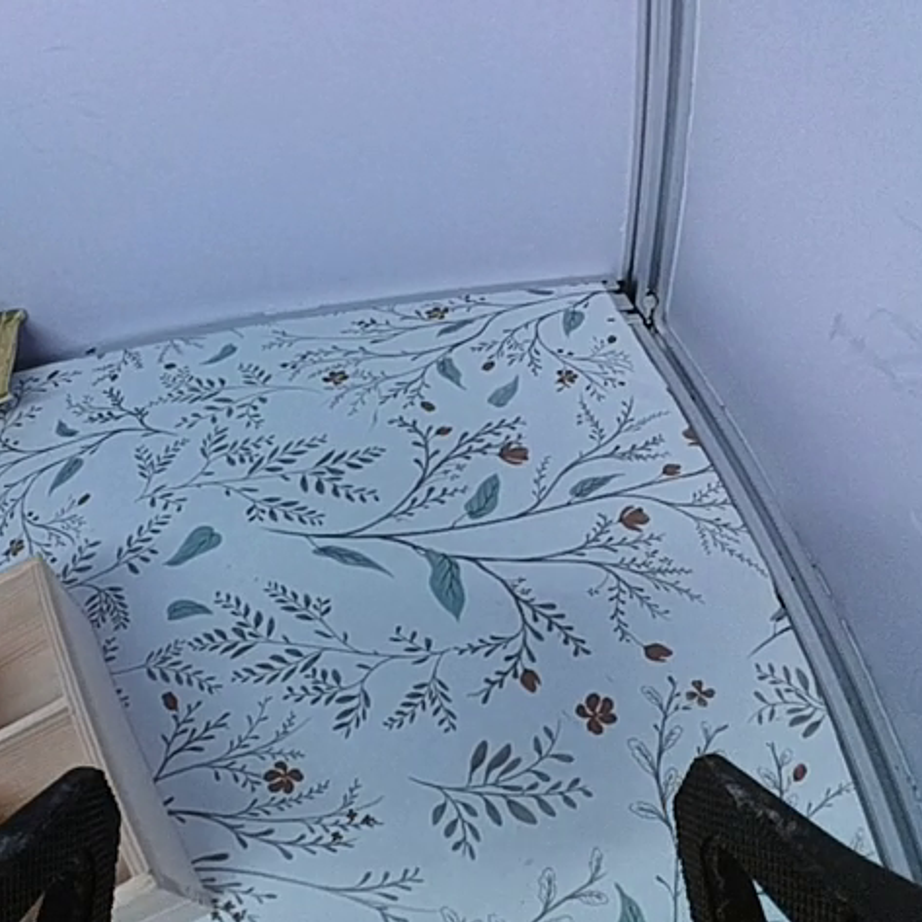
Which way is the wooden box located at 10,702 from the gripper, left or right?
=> Left
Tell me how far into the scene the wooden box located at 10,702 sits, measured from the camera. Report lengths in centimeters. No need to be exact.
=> 27 cm
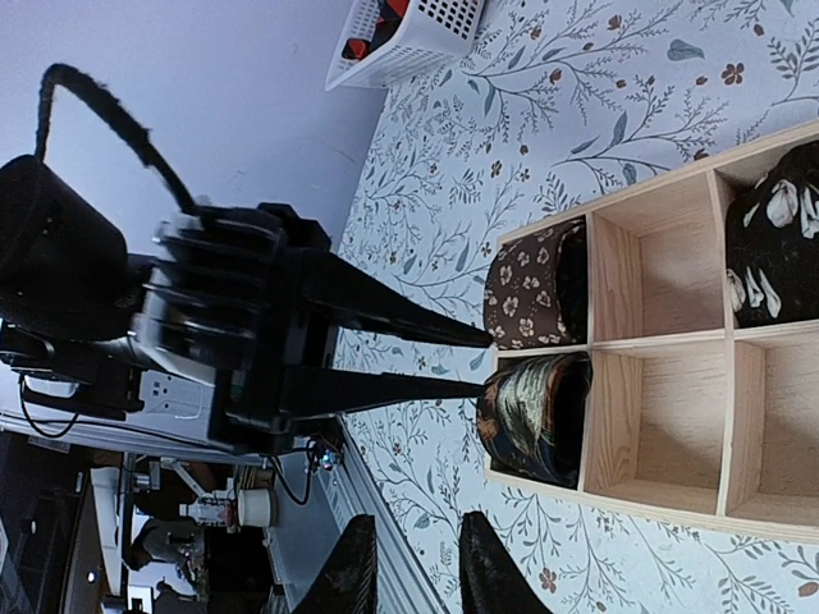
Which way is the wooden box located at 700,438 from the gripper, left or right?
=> Right
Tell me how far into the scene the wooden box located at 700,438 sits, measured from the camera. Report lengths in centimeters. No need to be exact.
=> 19 cm
